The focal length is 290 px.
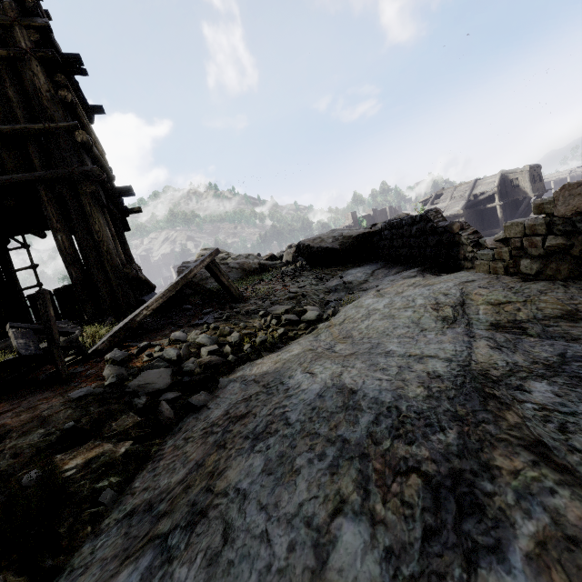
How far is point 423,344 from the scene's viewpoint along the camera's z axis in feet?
5.99

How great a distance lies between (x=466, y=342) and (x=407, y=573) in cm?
136

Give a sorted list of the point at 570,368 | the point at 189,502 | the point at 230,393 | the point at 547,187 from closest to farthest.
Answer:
the point at 189,502 < the point at 570,368 < the point at 230,393 < the point at 547,187

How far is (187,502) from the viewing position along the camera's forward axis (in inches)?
41.9

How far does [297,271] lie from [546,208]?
17.2 feet

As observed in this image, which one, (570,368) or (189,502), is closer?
(189,502)

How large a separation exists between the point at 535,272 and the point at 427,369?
1.81 m

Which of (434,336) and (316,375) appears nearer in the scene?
(316,375)

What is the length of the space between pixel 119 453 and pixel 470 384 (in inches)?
66.2

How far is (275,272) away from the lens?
8320 millimetres

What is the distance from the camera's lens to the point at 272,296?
15.0 ft

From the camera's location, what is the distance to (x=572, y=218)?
202 centimetres

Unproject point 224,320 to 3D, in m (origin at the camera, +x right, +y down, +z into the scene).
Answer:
(-0.82, 0.36, 3.56)

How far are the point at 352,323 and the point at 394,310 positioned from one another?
389 mm

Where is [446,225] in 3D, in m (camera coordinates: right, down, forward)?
(1.97, -0.83, 3.71)

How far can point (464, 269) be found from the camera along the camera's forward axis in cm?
356

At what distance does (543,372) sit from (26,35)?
28.7 ft

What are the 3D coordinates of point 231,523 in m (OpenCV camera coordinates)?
(-0.19, 0.72, 0.90)

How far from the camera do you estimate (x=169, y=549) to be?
0.89m

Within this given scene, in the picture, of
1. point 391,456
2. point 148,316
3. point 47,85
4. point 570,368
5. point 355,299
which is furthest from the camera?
point 47,85

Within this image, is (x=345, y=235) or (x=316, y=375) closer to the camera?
(x=316, y=375)

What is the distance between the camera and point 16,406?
1995 mm

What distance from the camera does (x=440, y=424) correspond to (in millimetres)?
994
